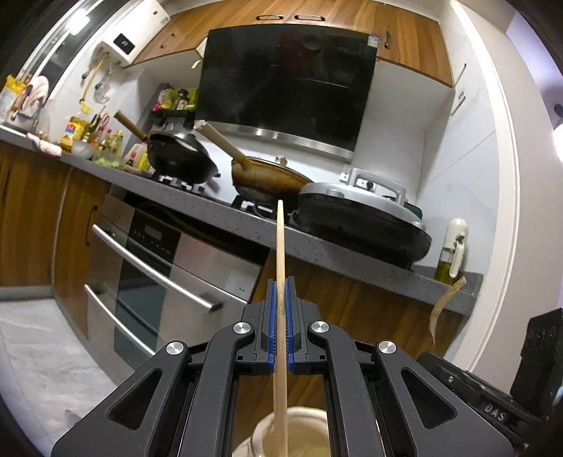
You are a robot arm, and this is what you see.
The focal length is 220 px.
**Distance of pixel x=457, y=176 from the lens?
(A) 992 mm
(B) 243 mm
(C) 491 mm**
C

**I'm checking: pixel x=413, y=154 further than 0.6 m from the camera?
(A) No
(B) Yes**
B

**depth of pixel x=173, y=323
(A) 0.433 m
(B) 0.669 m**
A

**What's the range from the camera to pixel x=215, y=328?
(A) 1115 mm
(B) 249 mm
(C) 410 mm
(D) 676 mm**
C

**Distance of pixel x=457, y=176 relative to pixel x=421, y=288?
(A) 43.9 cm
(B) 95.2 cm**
A

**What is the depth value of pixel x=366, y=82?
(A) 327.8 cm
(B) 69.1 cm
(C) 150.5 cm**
B

